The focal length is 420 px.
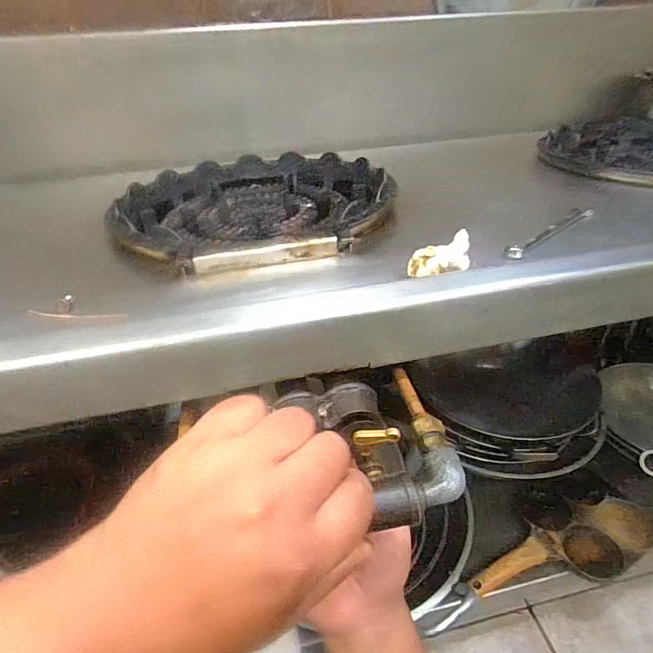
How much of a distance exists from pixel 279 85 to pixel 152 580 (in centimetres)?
79.3

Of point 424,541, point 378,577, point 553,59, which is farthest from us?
point 553,59

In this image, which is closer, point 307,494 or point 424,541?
point 307,494

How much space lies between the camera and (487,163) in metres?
0.716

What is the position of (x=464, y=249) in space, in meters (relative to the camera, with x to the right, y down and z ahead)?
(0.103, -0.058, 0.314)

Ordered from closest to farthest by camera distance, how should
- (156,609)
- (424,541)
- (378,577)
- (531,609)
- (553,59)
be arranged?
(156,609) → (378,577) → (424,541) → (531,609) → (553,59)

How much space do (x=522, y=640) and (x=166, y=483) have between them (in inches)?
34.28

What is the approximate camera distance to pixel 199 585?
156 millimetres

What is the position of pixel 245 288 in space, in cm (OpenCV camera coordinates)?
(-6.5, -3.1, 34.3)

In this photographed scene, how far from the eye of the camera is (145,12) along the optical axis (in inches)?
27.16

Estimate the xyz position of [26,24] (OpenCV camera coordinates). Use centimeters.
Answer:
(-47.4, -47.7, 66.6)

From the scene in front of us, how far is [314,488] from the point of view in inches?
6.77

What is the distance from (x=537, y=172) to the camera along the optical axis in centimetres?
63.3

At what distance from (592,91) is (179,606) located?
1087 millimetres

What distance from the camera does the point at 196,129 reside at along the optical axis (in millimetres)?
793

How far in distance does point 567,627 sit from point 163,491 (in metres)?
0.911

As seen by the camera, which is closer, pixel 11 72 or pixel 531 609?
pixel 11 72

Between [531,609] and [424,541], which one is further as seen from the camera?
[531,609]

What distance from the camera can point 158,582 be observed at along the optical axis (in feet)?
0.525

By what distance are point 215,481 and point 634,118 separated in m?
0.979

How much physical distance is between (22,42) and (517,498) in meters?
1.117

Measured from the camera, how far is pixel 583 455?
73.4 cm

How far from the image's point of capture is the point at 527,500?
2.422 feet
